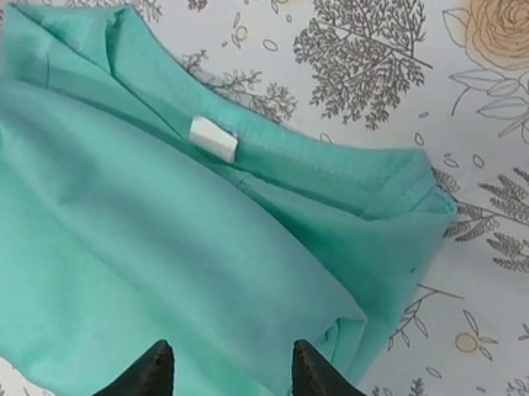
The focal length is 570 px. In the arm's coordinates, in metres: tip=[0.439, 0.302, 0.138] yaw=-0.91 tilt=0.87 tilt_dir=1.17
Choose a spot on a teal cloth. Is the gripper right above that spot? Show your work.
Teal cloth: pixel (85, 236)
Where the gripper would land: (315, 315)
Gap right in the image ≈ -0.099 m
Gap up in the image ≈ 0.024 m
Image right, in the arm's axes = (cos(yaw), sin(yaw)) = (cos(-0.91), sin(-0.91)) = (0.614, -0.790)
Image up, in the arm's axes = (-sin(yaw), cos(yaw)) = (0.790, 0.614)
Move = gap right * image right + gap up * image up = -0.099 * (0.614, -0.790) + 0.024 * (0.790, 0.614) = (-0.042, 0.093) m
Goal = tip + move = (0.439, 0.302) + (-0.042, 0.093) = (0.397, 0.395) m
Length of the move = sqrt((-0.042)^2 + 0.093^2) = 0.102 m
Lined up (within 0.02 m)? 0.102 >= 0.02, so no
